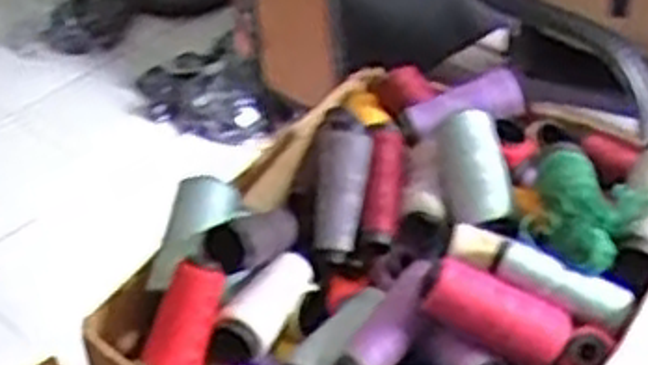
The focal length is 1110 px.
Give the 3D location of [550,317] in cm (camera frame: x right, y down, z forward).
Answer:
(17.2, 10.3, 86.1)

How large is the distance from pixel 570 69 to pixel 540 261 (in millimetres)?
1183

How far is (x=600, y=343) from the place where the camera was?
83.6cm

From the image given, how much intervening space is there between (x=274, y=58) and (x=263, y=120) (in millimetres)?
141

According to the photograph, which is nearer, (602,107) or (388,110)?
(388,110)

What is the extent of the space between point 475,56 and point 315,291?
1.682 metres

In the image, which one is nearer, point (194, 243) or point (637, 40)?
point (194, 243)

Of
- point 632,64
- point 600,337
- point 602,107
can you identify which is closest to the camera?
point 600,337

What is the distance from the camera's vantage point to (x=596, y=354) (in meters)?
0.834

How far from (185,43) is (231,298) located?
1.993 m

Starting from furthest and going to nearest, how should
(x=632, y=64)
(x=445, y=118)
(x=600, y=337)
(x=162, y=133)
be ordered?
1. (x=162, y=133)
2. (x=632, y=64)
3. (x=445, y=118)
4. (x=600, y=337)

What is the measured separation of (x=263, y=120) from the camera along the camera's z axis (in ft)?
8.211

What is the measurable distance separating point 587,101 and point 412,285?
3.942 ft

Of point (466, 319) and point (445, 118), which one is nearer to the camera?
point (466, 319)

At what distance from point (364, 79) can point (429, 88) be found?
0.217 feet

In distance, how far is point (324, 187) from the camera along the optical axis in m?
0.957

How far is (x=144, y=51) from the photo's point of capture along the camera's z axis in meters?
2.839

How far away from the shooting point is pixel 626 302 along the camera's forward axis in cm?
86.5

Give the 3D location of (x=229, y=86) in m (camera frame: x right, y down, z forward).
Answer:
(-0.217, -0.221, 2.553)

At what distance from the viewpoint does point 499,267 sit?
877mm

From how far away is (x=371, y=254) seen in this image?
0.960 meters

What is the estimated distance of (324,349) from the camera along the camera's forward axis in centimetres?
88.7

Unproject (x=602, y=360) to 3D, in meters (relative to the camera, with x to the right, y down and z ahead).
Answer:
(0.202, 0.129, 0.826)
